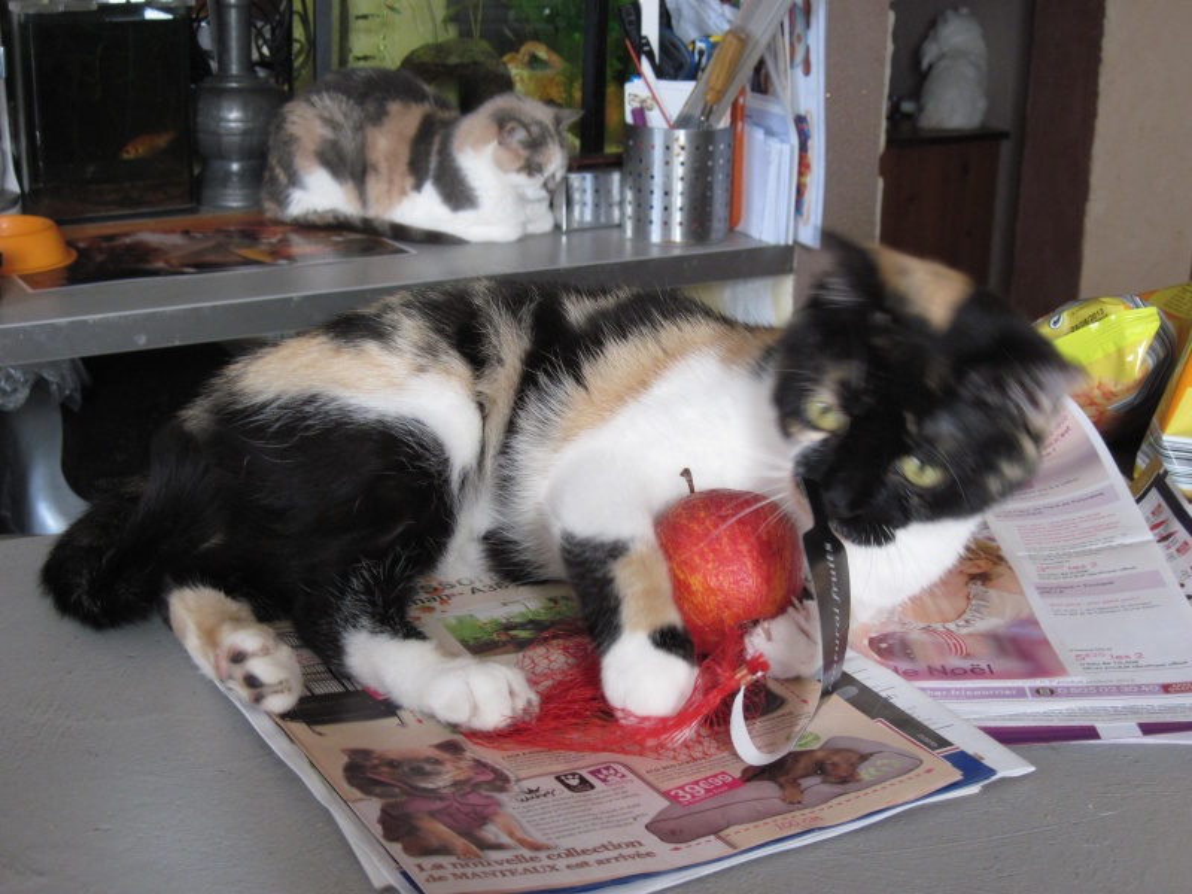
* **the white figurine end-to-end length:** 7 in
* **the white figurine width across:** 4 in
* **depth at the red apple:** 34 in
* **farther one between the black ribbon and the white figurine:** The white figurine
